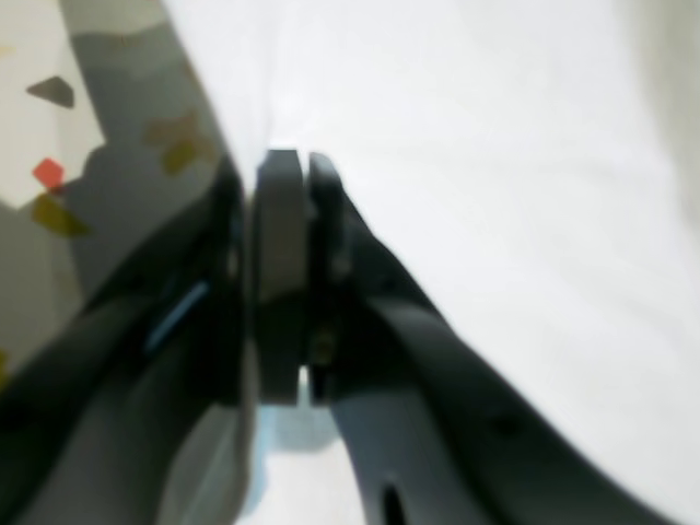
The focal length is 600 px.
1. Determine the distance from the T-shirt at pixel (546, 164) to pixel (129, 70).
112 millimeters.
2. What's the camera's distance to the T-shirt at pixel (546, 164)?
169 millimeters.
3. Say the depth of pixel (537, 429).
67 millimeters.
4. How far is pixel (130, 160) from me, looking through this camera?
128 millimeters.
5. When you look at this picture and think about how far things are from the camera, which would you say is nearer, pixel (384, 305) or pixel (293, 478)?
Pixel (384, 305).
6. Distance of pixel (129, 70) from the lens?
129 millimeters.
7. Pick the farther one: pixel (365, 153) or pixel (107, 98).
Pixel (365, 153).
